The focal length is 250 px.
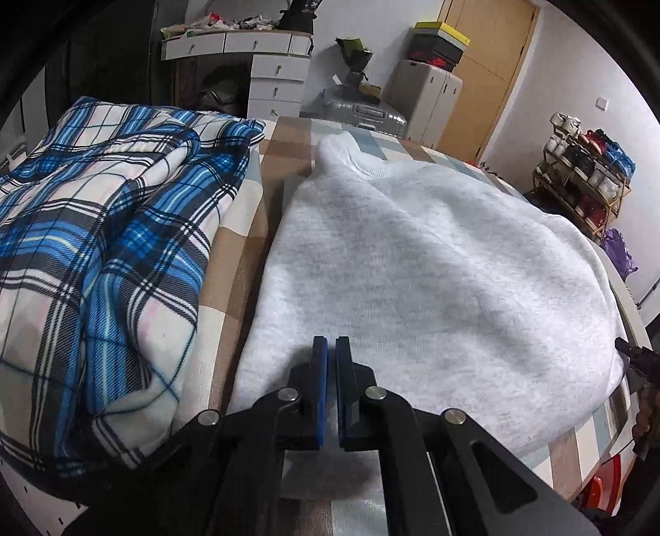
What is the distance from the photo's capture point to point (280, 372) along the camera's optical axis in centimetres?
11.0

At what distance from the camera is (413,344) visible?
12.5cm

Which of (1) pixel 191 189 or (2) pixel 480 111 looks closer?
(1) pixel 191 189

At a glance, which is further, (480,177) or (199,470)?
(480,177)

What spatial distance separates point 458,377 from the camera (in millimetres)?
114

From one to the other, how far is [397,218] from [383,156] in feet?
0.963

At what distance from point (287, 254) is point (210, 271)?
47 mm

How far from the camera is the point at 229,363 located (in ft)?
0.370

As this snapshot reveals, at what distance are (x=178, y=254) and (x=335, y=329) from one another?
8.4 cm

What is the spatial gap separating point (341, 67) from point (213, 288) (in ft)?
6.001

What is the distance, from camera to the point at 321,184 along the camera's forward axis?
18.0 cm

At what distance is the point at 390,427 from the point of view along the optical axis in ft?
0.197

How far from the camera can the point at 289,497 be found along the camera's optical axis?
0.079 m

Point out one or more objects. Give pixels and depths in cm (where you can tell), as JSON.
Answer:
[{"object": "shoe rack", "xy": [582, 179]}, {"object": "suitcase", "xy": [363, 116], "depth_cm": 109.7}, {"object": "checked bed cover", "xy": [289, 144], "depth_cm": 32.8}, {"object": "light grey sweatshirt", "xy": [433, 264], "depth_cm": 14.0}]

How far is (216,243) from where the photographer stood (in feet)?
0.488

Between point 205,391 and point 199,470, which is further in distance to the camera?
point 205,391

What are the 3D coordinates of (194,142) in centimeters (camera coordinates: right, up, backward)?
(-9.6, 9.9, -14.3)

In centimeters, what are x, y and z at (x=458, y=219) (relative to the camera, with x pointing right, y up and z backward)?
(10.3, 5.0, -18.3)
